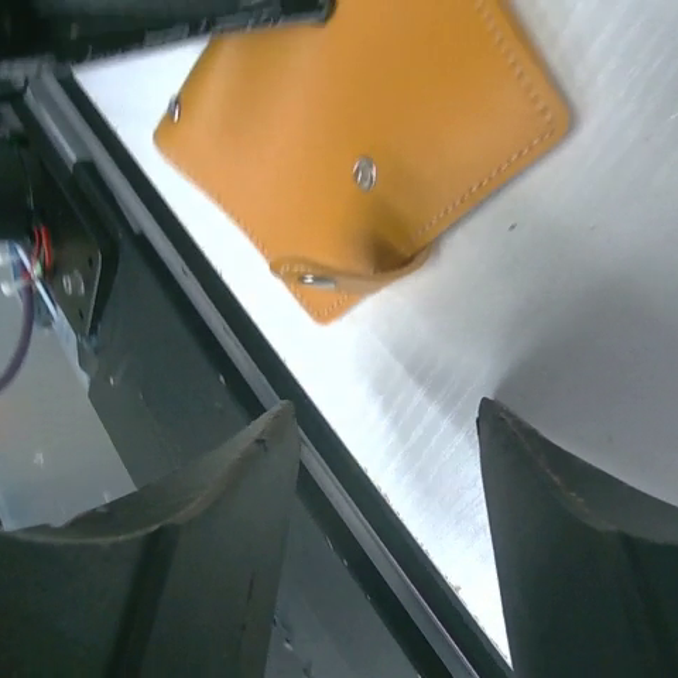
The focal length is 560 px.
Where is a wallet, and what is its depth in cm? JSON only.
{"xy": [346, 137], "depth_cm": 15.1}
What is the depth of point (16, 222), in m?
0.32
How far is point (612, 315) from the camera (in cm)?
13.4
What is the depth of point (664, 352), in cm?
12.8
